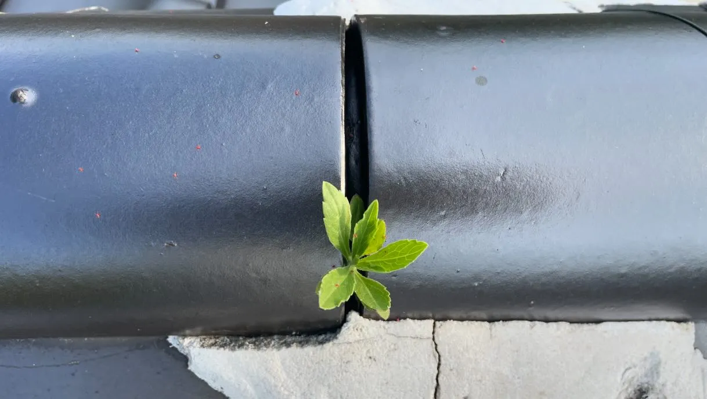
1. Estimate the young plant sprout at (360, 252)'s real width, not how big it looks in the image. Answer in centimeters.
Approximately 7.0 centimeters.
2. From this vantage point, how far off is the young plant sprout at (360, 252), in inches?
16.3 inches.
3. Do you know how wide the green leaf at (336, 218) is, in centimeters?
That'd be about 1.8 centimeters.
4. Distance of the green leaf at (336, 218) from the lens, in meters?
0.403 meters or so.
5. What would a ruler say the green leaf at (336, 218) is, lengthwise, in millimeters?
Somewhere around 50 millimeters.
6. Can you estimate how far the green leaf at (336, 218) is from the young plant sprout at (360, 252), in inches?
roughly 1.2 inches
